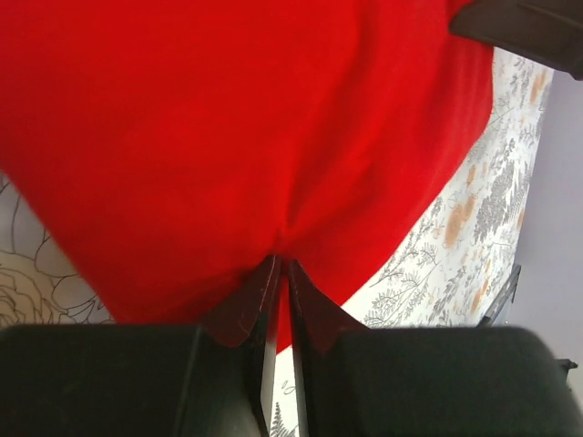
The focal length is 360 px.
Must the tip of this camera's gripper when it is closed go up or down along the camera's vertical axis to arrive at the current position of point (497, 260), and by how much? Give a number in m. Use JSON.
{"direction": "down", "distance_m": 0.044}

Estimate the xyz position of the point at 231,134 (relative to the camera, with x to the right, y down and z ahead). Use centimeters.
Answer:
(-1.9, -3.1, 12.6)

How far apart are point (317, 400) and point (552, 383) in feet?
0.120

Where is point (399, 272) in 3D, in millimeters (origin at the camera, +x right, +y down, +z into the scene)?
(91, 40, 281)

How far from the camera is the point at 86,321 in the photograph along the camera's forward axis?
11.0 centimetres

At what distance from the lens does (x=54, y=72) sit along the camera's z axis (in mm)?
87

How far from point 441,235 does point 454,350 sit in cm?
33.1

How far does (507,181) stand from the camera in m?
0.489

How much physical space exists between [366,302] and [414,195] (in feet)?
0.281

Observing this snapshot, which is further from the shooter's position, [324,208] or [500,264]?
[500,264]

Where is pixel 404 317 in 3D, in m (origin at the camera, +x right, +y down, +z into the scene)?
(0.106, 0.084, 0.314)

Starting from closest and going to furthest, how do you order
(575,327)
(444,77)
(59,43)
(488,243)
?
(59,43)
(444,77)
(488,243)
(575,327)

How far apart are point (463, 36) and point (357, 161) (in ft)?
0.407

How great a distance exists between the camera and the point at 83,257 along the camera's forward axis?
4.10 inches

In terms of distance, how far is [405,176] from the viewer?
0.656 feet

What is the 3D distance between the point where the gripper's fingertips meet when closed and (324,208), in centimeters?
3.4

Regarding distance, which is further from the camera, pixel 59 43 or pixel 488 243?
pixel 488 243

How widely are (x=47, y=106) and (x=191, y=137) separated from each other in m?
0.040

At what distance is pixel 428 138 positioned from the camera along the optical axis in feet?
0.701

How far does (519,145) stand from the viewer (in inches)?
19.31

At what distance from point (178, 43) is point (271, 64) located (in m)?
0.038

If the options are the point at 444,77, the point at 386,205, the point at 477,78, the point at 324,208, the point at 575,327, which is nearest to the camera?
the point at 324,208

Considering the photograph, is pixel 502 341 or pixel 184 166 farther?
pixel 184 166

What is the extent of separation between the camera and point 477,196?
1.296ft

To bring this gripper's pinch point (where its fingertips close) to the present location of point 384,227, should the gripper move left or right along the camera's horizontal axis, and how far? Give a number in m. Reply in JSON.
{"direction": "right", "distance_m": 0.055}

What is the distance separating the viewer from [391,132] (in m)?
0.190

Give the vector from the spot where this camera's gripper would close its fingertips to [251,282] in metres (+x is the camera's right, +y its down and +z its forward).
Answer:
(-0.009, 0.001, -0.039)
